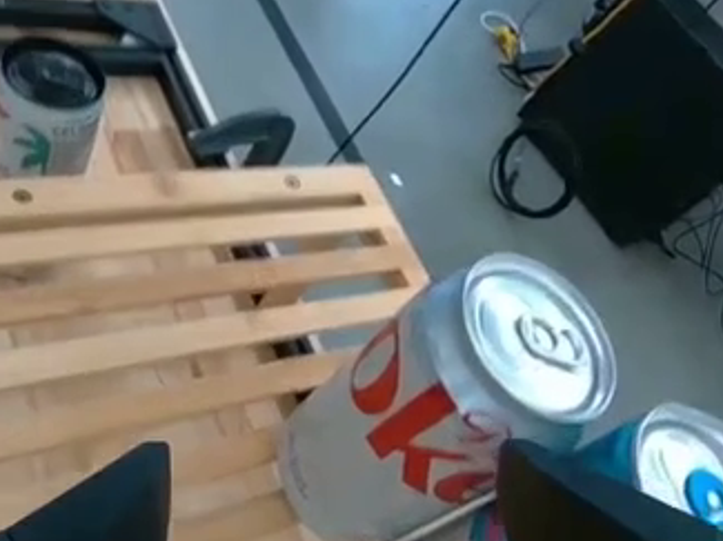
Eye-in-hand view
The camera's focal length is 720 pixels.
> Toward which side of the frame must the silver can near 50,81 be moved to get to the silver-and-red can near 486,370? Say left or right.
right
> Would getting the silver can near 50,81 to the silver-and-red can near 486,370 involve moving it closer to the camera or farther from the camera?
closer
